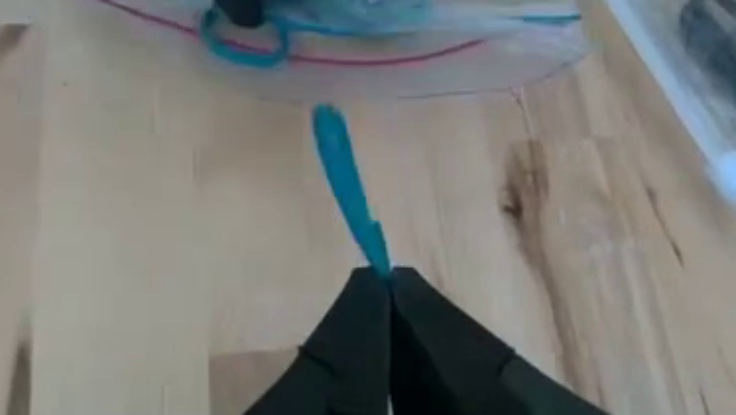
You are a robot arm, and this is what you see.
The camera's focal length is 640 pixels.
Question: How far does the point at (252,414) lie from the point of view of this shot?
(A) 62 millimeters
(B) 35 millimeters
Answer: A

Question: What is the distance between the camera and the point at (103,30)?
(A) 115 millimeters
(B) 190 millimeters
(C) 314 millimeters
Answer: B

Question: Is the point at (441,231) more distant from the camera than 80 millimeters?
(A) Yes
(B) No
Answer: A

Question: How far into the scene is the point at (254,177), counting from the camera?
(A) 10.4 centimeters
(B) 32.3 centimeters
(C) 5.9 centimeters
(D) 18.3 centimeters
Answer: D

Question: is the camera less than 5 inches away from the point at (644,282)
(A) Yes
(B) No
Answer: B

